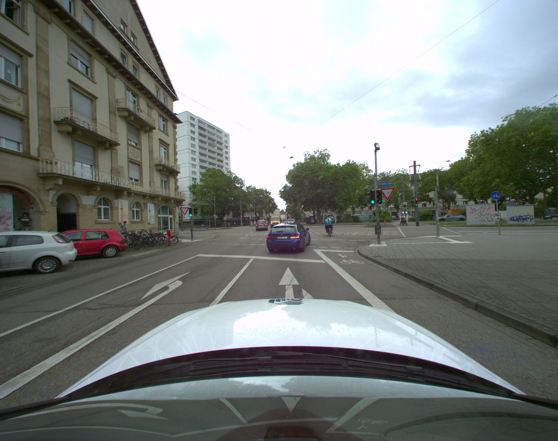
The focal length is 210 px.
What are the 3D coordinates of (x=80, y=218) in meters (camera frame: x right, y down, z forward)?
(-14.29, -0.06, 14.76)

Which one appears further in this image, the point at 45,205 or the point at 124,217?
the point at 124,217

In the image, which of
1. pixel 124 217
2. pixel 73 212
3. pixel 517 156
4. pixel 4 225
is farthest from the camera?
pixel 517 156

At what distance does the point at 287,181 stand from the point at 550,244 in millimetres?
64272

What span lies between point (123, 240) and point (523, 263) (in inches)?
618

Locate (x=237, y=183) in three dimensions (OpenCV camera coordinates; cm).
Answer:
(-1669, -1305, 7757)

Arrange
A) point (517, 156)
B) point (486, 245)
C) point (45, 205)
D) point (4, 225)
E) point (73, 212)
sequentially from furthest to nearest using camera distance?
point (517, 156)
point (73, 212)
point (45, 205)
point (4, 225)
point (486, 245)

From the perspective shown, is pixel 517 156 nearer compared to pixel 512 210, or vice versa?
pixel 512 210

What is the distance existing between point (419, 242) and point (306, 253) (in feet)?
23.0

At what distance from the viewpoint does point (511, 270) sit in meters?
4.98

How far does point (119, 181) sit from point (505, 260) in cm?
2319

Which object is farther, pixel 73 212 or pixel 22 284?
pixel 73 212

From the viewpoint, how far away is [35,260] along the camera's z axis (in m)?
7.28

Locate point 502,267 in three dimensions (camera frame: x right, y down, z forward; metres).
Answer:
(5.60, 1.21, 5.33)

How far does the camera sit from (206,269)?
7106 mm

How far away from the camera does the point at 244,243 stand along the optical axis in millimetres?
14794

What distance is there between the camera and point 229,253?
10.5m

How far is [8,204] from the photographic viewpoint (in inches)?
442

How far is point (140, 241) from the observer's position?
13.3 meters

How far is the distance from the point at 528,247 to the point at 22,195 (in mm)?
24256

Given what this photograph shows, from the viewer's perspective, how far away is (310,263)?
742 centimetres

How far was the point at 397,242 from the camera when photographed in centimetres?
1242

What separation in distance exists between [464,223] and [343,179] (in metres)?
32.4
